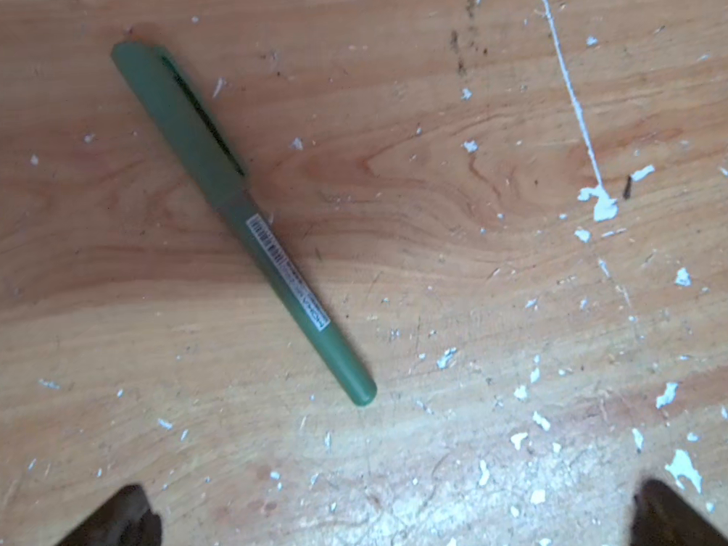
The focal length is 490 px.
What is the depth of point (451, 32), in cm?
18.4
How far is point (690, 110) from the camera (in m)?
0.20
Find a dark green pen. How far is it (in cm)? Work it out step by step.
Pixel: (149, 70)
Endpoints: (129, 41), (373, 398)
Apparent size = sqrt((373 - 129)**2 + (398 - 41)**2) = 432 px
Real size ~ 13.8 cm
Distance = focal length * real size / apparent size = 490 * 13.8 / 432 = 15.7 cm
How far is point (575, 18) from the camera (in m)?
0.19
